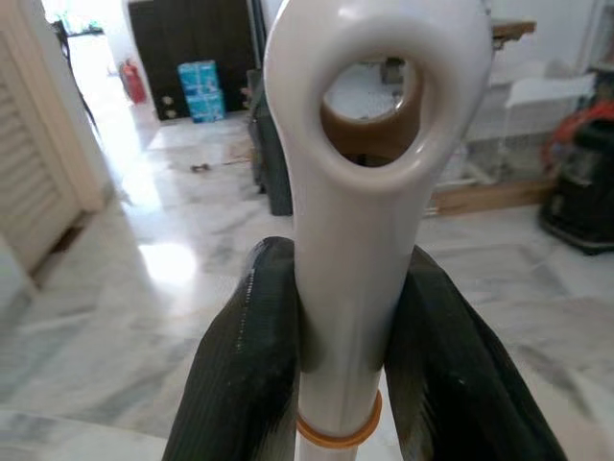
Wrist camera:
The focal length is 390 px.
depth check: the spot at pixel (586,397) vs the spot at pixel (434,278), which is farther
I think the spot at pixel (586,397).
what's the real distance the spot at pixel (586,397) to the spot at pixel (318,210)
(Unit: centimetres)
roughly 115.2 cm
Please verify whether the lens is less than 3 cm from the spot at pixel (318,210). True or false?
False
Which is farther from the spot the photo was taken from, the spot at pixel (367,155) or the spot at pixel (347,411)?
My answer is the spot at pixel (347,411).
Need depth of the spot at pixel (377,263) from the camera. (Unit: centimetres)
Roughly 6.4 cm.
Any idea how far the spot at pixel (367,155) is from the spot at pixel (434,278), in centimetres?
It comes to 2.8 cm.
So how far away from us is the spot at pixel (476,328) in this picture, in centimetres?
Roughly 6.7 cm from the viewpoint.
